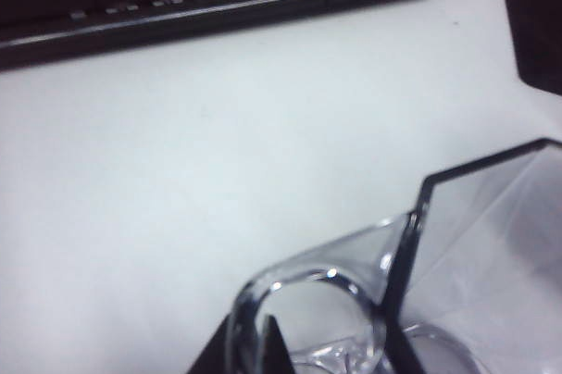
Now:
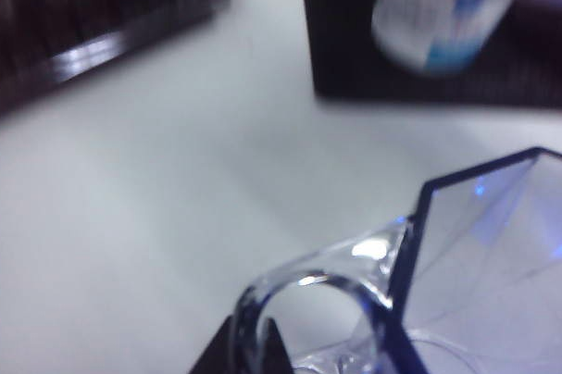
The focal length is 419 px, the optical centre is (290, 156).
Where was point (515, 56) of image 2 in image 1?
out of view
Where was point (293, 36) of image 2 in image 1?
[494, 20]
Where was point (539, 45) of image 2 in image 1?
out of view
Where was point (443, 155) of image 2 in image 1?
out of view
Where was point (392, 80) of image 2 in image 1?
out of view
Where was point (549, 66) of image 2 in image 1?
out of view
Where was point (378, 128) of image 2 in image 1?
out of view
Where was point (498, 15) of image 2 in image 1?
out of view
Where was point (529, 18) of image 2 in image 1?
out of view
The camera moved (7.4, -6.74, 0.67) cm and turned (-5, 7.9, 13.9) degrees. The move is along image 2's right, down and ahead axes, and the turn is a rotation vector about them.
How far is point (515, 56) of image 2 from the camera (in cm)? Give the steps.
Same point in image 1: out of view, so can't triangulate
Depth ≈ 33.3 cm
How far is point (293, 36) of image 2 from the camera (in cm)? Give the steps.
Same point in image 1: (494, 20)
Lens distortion: small
Corrected for the turn = (494, 20) rotated by (5, -7.9, -13.9) degrees = (392, -52)
Shift in x = 392 − 293 = 99 px
Pixels from centre = 392 − 290 = 102 px
Depth = (focal length × move right − pixels from centre × move ahead) / shift = (419 × 7.4 − 102 × 0.67) / 99 = (3100.6 − 68.34) / 99 = 3032.26 / 99 = 30.6 cm
